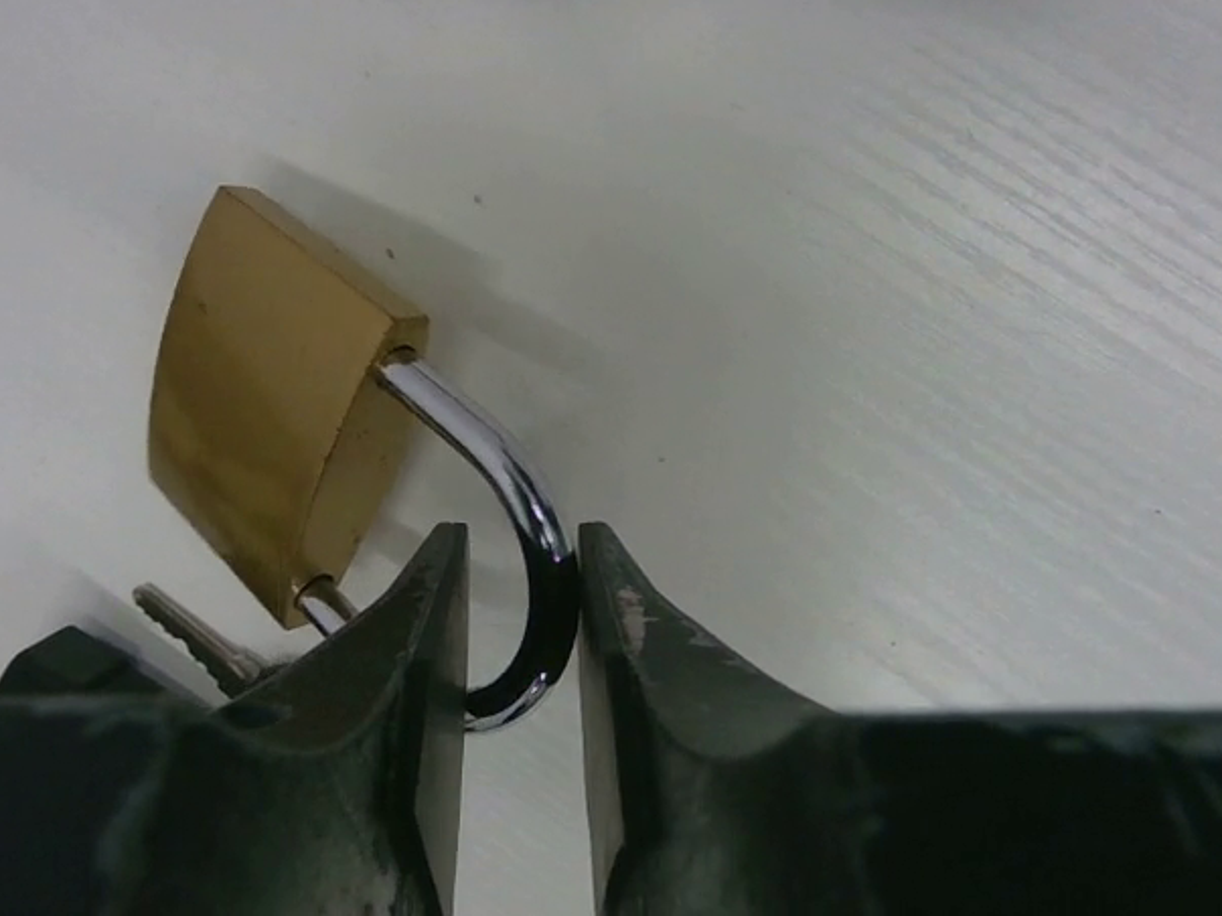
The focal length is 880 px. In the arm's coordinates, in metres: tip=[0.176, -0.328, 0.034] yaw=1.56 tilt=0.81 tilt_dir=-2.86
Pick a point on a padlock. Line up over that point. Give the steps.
Padlock: pixel (292, 377)
Where the gripper would land: (558, 516)
Gap right in the image ~ -0.038 m
Gap up in the image ~ 0.028 m
Image right, in the arm's axes = (cos(yaw), sin(yaw)) = (cos(1.56), sin(1.56)) = (0.011, 1.000)
Image up, in the arm's axes = (-sin(yaw), cos(yaw)) = (-1.000, 0.011)
Move = gap right * image right + gap up * image up = -0.038 * (0.011, 1.000) + 0.028 * (-1.000, 0.011) = (-0.028, -0.038) m
Target = tip + move = (0.176, -0.328) + (-0.028, -0.038) = (0.148, -0.366) m
Distance to move = sqrt((-0.028)**2 + (-0.038)**2) = 0.047 m
Lined up before moving (within 0.02 m)? 0.047 >= 0.02, so no
